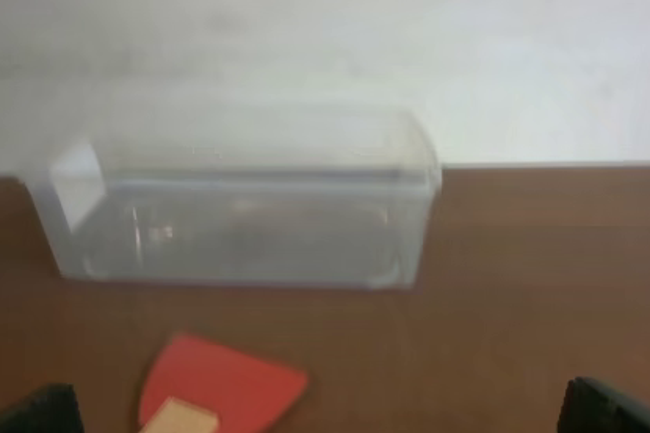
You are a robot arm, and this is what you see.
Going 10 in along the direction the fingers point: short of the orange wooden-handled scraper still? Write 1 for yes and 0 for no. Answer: 0
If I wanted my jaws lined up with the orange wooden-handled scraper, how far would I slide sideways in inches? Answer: 2.4 in left.
